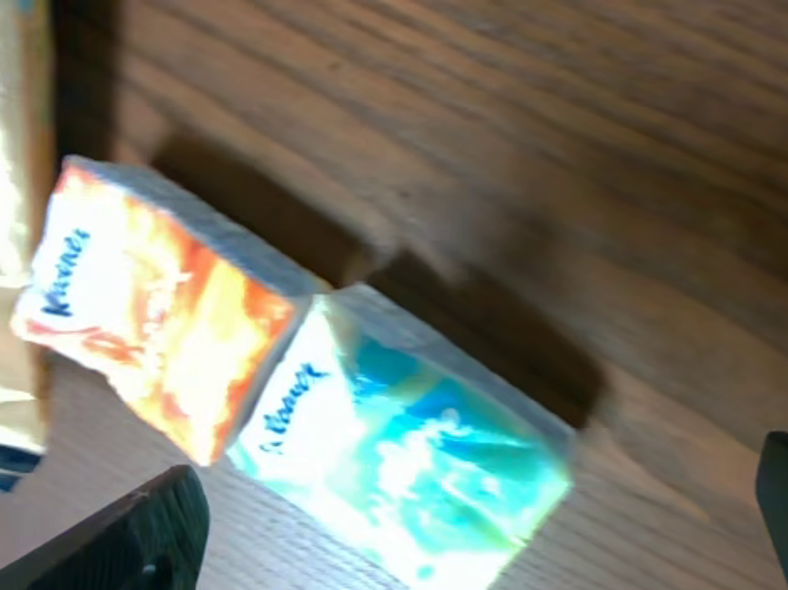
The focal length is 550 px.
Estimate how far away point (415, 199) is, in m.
0.148
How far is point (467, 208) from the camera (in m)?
0.145
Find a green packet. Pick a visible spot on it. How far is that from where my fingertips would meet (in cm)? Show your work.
Where the fingertips would meet: pixel (462, 497), depth ≈ 9.5 cm
Green packet: pixel (392, 437), depth ≈ 12.4 cm
Forward = object depth − fingertip depth = 12.4 − 9.5 = 2.9 cm
Right of the fingertips ≈ -1.6 cm
Down from the fingertips ≈ -0.3 cm
Total distance = √(forward² + right² + down²) = √(2.9² + (-1.6)² + (-0.3)²) = 3.3 cm
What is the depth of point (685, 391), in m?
0.141
